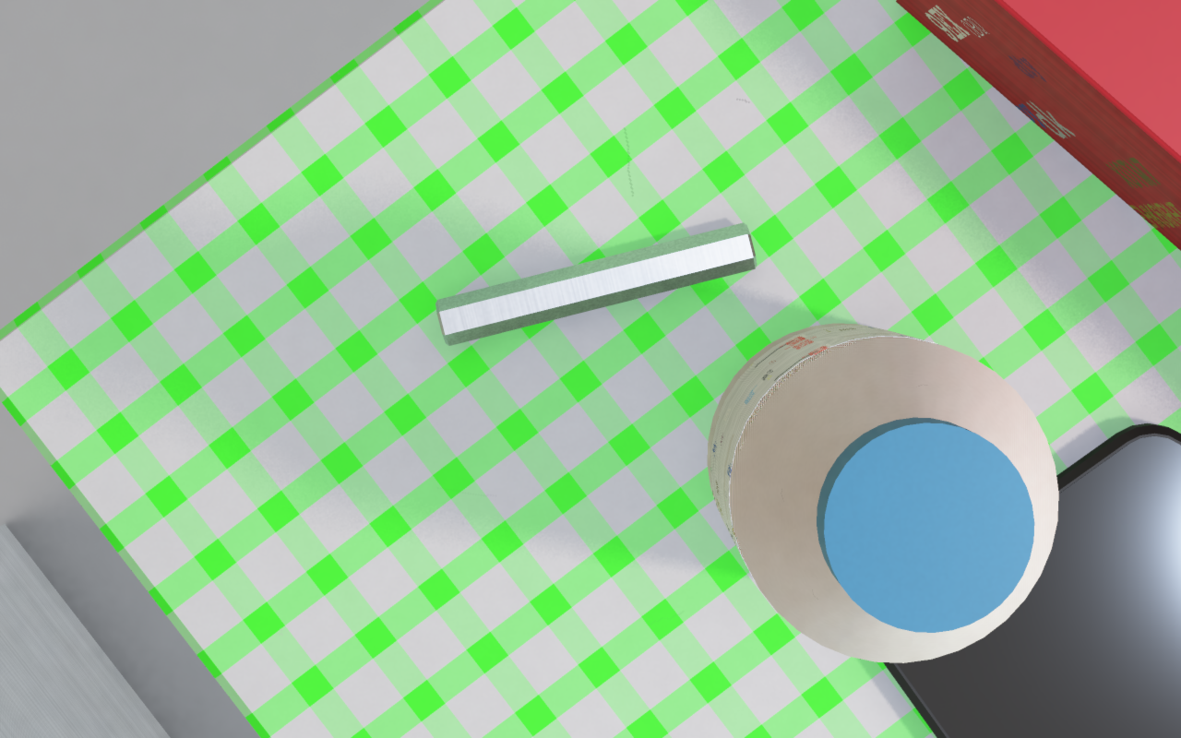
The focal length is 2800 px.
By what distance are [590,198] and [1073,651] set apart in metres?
0.125

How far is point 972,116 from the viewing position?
0.533 m

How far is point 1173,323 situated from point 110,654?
0.925 meters

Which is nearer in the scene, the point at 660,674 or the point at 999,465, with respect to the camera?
the point at 999,465

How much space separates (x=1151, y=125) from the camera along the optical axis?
1.494ft

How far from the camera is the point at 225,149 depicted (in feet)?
4.491

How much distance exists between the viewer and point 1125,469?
20.78 inches

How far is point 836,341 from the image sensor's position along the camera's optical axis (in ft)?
1.511

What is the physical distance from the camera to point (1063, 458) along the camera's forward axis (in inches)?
21.10

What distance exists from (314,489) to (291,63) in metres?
0.854

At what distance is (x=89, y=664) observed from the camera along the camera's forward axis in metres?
1.339

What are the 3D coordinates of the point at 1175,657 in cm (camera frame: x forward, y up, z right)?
(52.9, -5.5, 11.1)

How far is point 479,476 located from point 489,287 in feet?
0.120

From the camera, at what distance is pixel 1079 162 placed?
53.4 centimetres

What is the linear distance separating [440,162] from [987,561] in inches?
6.81

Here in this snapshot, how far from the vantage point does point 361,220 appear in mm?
534

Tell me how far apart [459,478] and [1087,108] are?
141mm

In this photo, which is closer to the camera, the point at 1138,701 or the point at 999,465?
the point at 999,465

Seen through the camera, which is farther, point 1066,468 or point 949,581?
point 1066,468

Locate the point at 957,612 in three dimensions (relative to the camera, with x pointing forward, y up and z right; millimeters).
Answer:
(399, -35, 52)

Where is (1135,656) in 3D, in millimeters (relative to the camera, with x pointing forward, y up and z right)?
(529, -54, 103)
